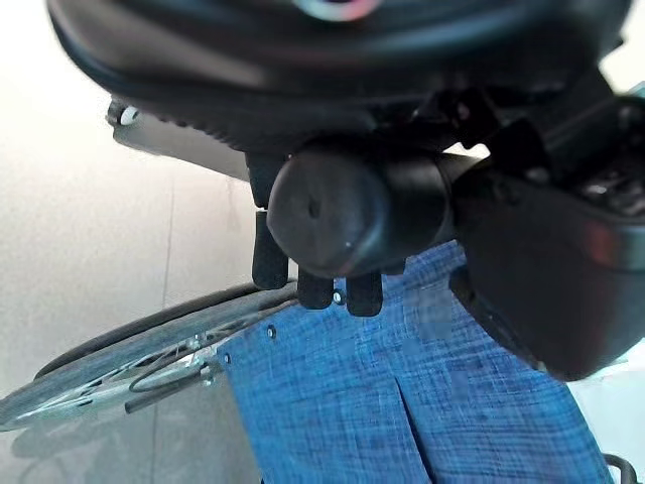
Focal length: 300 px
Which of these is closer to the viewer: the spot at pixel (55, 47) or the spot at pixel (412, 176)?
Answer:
Between the spot at pixel (55, 47) and the spot at pixel (412, 176), the lens is nearest to the spot at pixel (412, 176).
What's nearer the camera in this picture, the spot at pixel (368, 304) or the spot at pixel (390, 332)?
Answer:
Of the spot at pixel (368, 304) and the spot at pixel (390, 332), nearest the camera position is the spot at pixel (368, 304).
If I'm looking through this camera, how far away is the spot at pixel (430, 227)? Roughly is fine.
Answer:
The z-distance from the camera to the spot at pixel (430, 227) is 8 cm.
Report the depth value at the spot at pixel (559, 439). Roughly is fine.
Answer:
Seen from the camera, the spot at pixel (559, 439) lies at a depth of 15 cm.
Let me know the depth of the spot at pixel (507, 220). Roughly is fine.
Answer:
From the viewpoint of this photo, the spot at pixel (507, 220) is 7 cm away.
